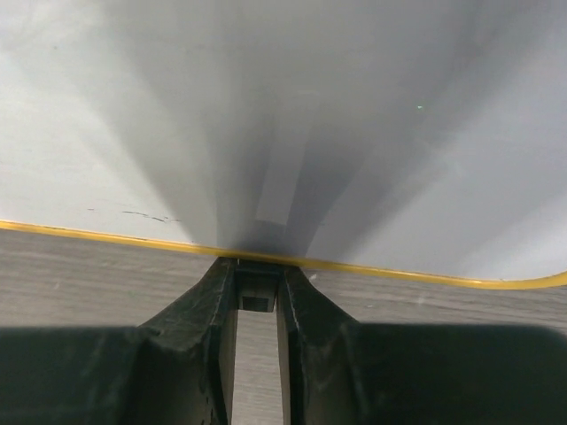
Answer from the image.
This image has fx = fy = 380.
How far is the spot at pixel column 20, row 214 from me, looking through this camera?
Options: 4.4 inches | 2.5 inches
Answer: 4.4 inches
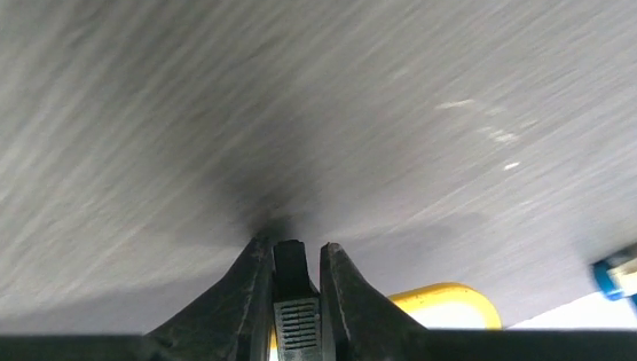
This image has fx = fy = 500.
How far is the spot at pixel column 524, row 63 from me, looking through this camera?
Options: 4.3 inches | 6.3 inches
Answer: 4.3 inches
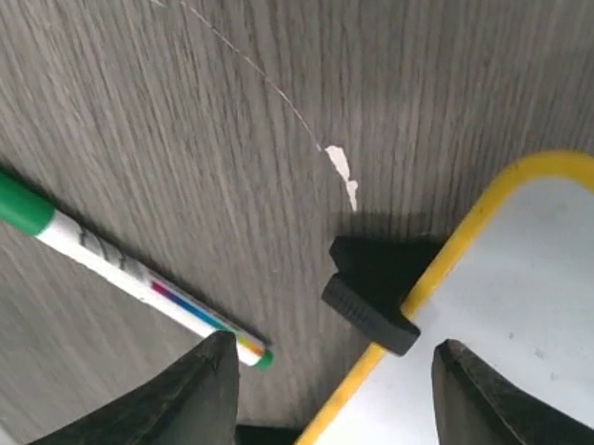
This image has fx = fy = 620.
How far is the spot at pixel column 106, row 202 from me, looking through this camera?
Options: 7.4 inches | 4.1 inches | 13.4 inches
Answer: 7.4 inches
